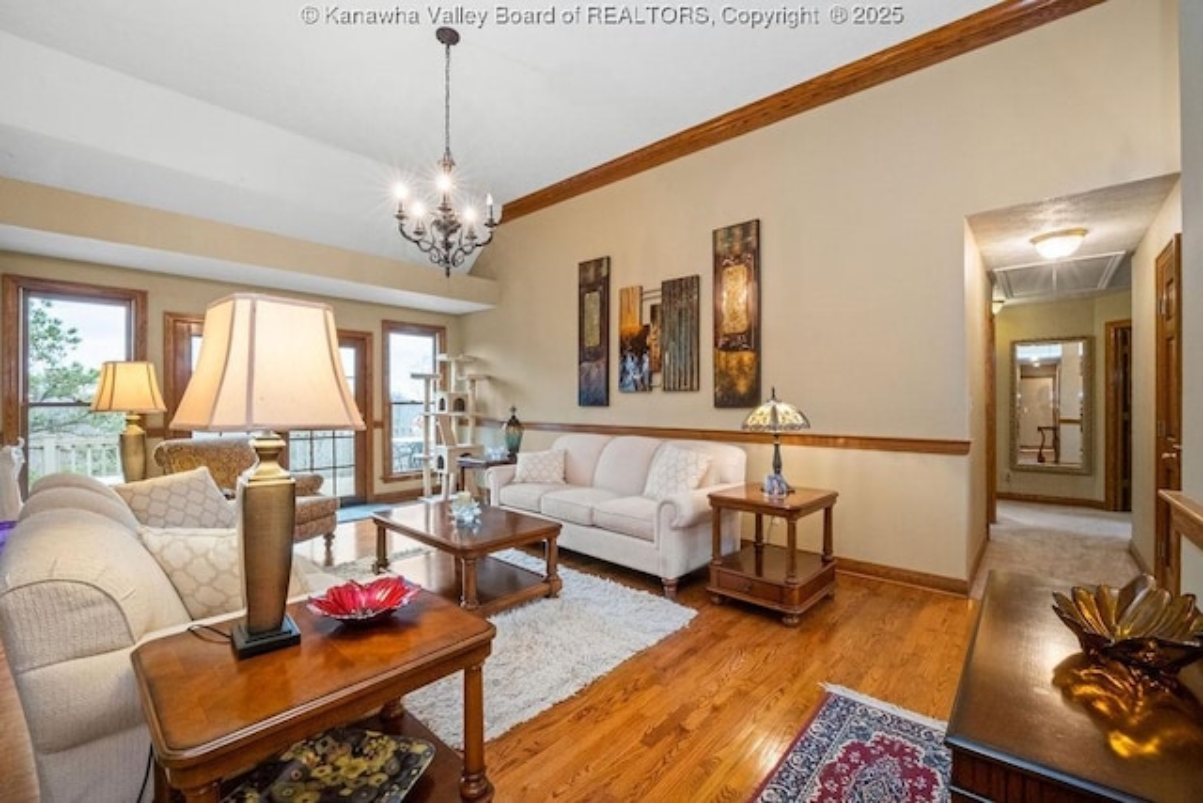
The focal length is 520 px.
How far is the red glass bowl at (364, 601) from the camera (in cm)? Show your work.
Opposite edges: (308, 606), (420, 589)
Actual size ≈ 31.1 cm
Apparent size = sqrt((420 - 308)^2 + (606 - 589)^2) = 113 px
Distance = focal length * actual size / apparent size = 520 * 31.1 / 113 = 143.1 cm
